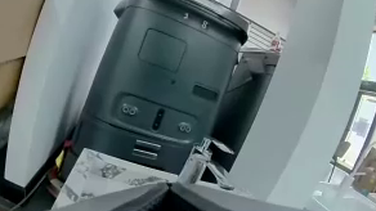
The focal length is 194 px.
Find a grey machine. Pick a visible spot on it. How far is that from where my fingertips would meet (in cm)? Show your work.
Where the fingertips would meet: at (180, 178), depth ≈ 11.0 cm
Grey machine: at (169, 79), depth ≈ 71.9 cm
Forward = object depth − fingertip depth = 71.9 − 11.0 = 60.9 cm
Right of the fingertips ≈ 0.1 cm
Down from the fingertips ≈ -8.9 cm
Total distance = √(forward² + right² + down²) = √(60.9² + 0.1² + (-8.9)²) = 61.5 cm
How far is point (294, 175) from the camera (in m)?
0.505
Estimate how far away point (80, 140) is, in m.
0.738
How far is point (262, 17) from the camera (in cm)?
523.6
